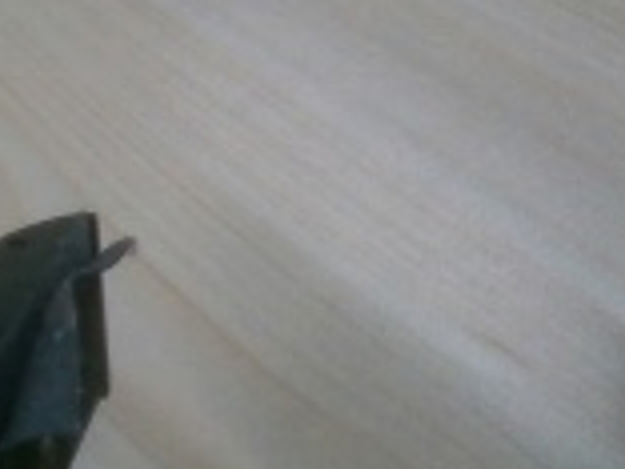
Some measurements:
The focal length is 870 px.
The spot at (x=66, y=334) — depth? Use inches. 3.3
depth from camera for the spot at (x=474, y=10)
Use inches. 5.8
What's the depth of the spot at (x=6, y=366) in this frame? Use inches. 2.7
